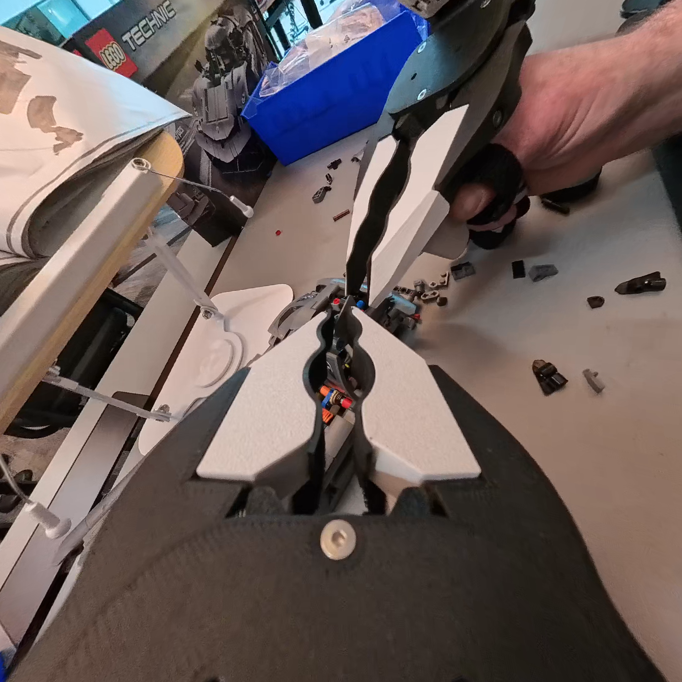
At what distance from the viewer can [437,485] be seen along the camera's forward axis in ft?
0.202

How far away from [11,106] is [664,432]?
18.83 inches

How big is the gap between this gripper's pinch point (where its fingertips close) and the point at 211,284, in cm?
37.5

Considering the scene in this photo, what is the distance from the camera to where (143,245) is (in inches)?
116.59

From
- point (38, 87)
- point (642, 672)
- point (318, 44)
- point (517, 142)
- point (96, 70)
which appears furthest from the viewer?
point (318, 44)

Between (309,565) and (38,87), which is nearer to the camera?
(309,565)

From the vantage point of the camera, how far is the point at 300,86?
1.386 ft

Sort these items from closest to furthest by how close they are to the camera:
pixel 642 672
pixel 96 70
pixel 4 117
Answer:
1. pixel 642 672
2. pixel 4 117
3. pixel 96 70

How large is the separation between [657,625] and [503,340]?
15.4 centimetres

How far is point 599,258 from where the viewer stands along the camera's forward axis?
0.211m

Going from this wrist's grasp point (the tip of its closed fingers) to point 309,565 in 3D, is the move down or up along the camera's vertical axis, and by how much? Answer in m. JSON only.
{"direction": "down", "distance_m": 0.052}

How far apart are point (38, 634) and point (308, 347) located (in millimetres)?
432

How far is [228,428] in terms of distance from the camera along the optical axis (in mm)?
73

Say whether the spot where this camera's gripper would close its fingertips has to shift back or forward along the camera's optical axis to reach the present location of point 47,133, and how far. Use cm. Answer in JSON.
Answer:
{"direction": "forward", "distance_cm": 5.8}

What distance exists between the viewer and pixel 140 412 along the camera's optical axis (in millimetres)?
280

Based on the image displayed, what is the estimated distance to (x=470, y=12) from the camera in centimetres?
14.2

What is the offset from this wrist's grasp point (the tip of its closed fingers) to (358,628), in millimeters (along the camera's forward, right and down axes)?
(-112, 2, 56)

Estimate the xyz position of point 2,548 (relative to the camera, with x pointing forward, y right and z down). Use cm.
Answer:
(36.5, -43.2, 26.5)

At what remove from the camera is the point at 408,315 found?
247 millimetres

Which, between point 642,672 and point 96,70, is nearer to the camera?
point 642,672

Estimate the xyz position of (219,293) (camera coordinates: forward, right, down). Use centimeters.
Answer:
(42.1, -17.8, -7.0)

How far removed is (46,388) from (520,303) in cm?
129.6

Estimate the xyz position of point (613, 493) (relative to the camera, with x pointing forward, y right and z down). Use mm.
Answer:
(150, 143, 80)

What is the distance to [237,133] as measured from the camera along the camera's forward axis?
1.612ft

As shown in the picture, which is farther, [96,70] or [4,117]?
[96,70]

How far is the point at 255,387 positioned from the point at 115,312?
1330 mm

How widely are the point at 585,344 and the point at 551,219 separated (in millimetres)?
120
